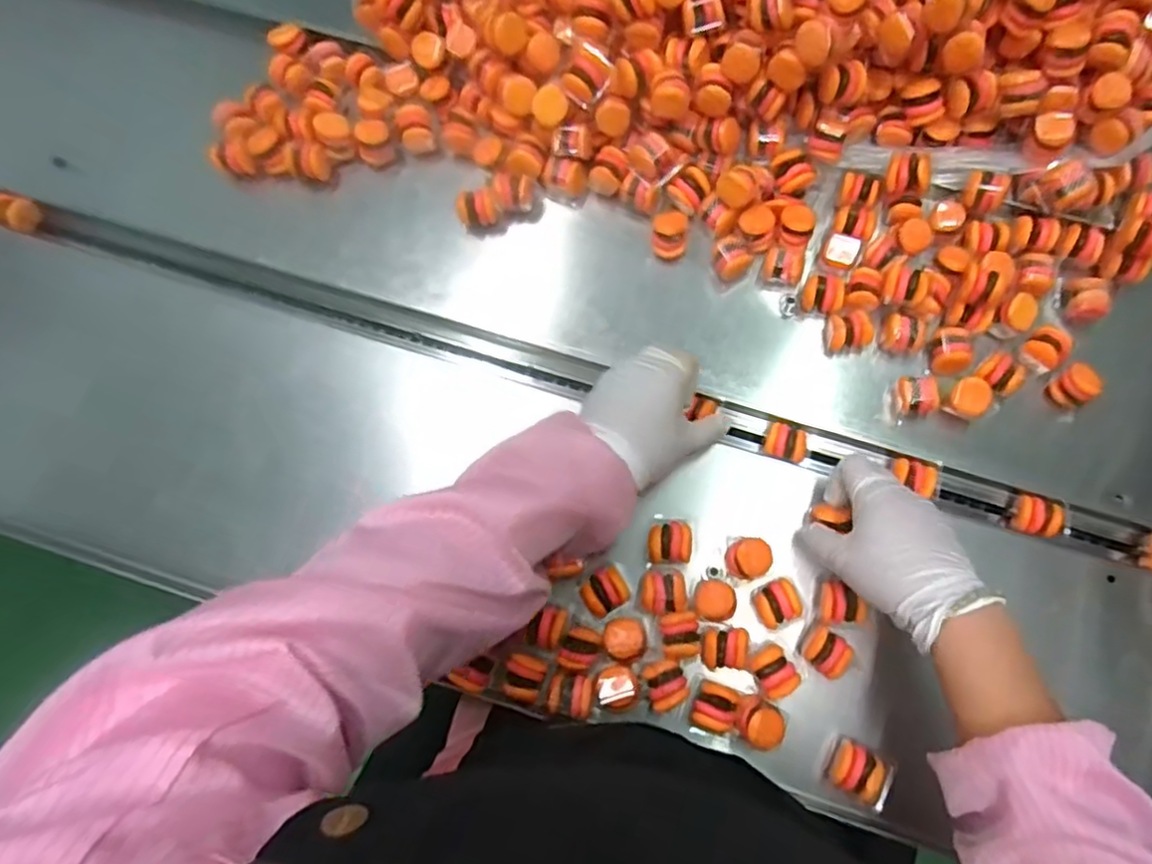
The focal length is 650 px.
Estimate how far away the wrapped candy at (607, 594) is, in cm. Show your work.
Endpoints: (584, 604), (624, 578)
Actual size ≈ 3.6 cm
Size in the image = √((624 − 584)² + (604 − 578)²) = 48 px
Depth = focal length × actual size ÷ size in the image = 650 × 3.6 ÷ 48 = 48.8 cm
